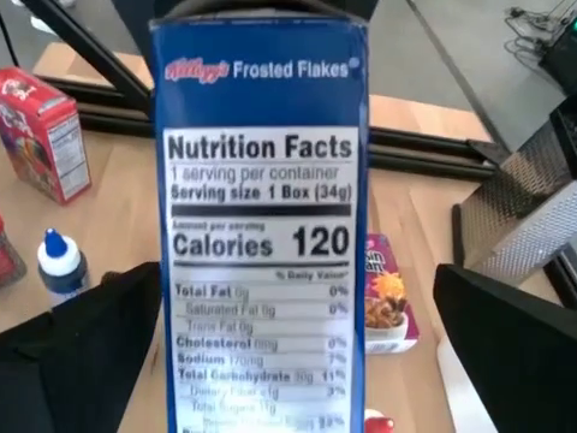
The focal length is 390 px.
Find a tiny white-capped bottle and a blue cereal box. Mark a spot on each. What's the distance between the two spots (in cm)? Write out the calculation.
Tiny white-capped bottle: at (64, 270), depth ≈ 29.0 cm
Blue cereal box: at (261, 71), depth ≈ 6.8 cm
Offset in the image plane ≈ 16.4 cm
Depth offset = 29.0 − 6.8 = 22.2 cm
Distance = √(offset in the image plane² + depth offset²) = √(16.4² + 22.2²) = 27.6 cm
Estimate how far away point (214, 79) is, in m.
0.069
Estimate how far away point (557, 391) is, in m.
0.069
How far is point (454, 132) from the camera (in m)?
0.664
